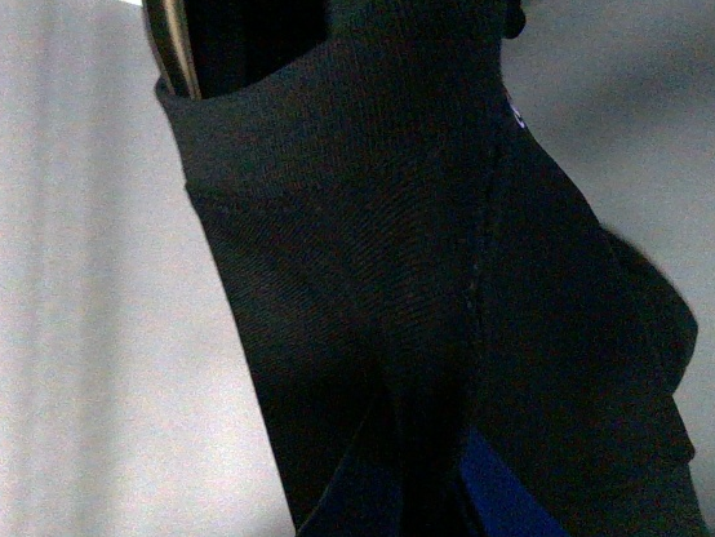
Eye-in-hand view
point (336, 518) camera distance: 2.4 inches
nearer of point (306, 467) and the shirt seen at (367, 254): the shirt seen at (367, 254)
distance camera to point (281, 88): 3.1 inches
